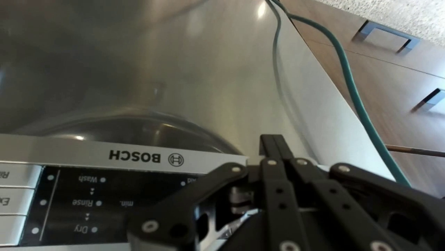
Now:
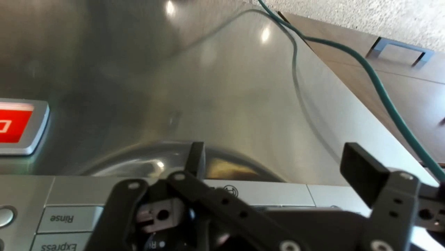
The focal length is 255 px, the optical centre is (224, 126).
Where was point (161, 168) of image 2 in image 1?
hidden
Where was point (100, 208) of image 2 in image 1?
[39, 167]
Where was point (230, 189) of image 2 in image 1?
[176, 157]
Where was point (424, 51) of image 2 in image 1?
[410, 38]
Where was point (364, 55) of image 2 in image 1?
[349, 38]
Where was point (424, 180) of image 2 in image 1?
[379, 162]
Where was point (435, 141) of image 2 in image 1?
[401, 127]
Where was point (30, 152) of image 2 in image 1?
out of view
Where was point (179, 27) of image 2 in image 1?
out of view
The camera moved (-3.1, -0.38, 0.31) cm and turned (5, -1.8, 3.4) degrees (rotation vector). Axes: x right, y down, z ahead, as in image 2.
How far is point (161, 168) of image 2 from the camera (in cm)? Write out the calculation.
Match in image 1: hidden, so can't triangulate
Estimated depth ≈ 19.8 cm
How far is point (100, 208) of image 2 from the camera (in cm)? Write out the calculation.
Match in image 1: (39, 167)
Lens distortion: small
Without the rotation = (39, 167) rotated by (-5, 1.8, -3.4) degrees = (51, 200)
Shift in x = 51 - 100 = -49 px
Pixels from centre = 51 - 224 = -173 px
Depth = (focal length * move right - pixels from centre * move ahead) / shift = (255 * (-3.1) - (-173) * 0.31) / (-49) = (-790.5 - (-53.63)) / (-49) = -736.87 / (-49) = 15.0 cm
